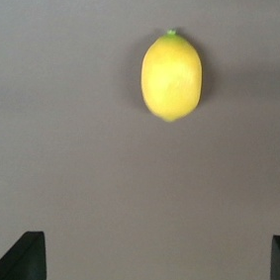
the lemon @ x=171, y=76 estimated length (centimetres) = 9
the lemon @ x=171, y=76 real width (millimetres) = 62
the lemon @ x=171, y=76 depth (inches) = 15
